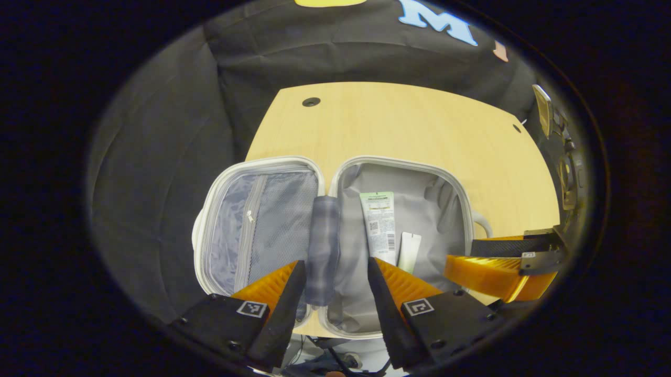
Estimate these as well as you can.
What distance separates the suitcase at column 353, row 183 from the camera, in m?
0.311 metres.

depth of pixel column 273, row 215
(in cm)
26.4 centimetres.

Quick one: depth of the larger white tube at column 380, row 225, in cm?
27.9 centimetres.

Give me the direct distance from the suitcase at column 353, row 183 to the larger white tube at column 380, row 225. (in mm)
102 millimetres.

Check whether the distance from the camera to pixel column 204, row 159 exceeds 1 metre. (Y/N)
N.

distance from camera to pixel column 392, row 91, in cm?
51.3 centimetres.

